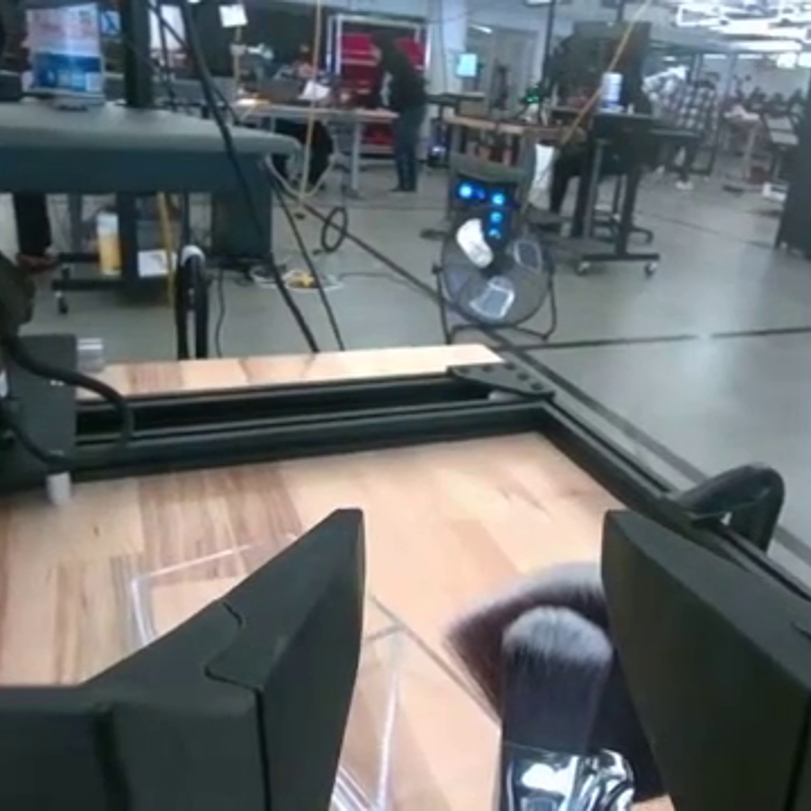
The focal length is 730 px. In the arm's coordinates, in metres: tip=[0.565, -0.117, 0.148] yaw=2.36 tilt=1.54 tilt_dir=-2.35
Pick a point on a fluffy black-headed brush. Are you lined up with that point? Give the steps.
Fluffy black-headed brush: pixel (537, 654)
Spot straight below the gripper: below the picture
Gap right in the picture ~ 0.018 m
Gap up in the picture ~ 0.020 m
Picture right, in the arm's axes = (cos(yaw), sin(yaw)) = (cos(2.36), sin(2.36)) = (-0.710, 0.704)
Picture up, in the arm's axes = (-sin(yaw), cos(yaw)) = (-0.704, -0.710)
Move = gap right * picture right + gap up * picture up = 0.018 * (-0.710, 0.704) + 0.020 * (-0.704, -0.710) = (-0.027, -0.002) m
Target = tip + move = (0.565, -0.117) + (-0.027, -0.002) = (0.538, -0.119) m
Distance to move = sqrt((-0.027)**2 + (-0.002)**2) = 0.027 m
Lined up (within 0.02 m)? 0.027 >= 0.02, so no
